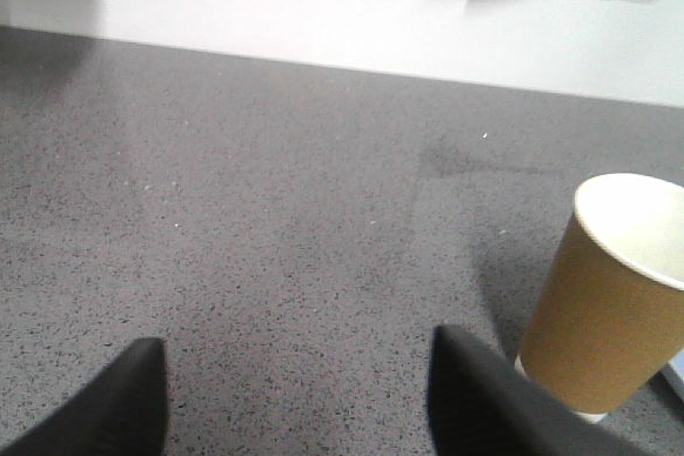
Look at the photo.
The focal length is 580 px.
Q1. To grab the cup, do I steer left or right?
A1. right

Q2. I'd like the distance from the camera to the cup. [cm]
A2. 28.2 cm

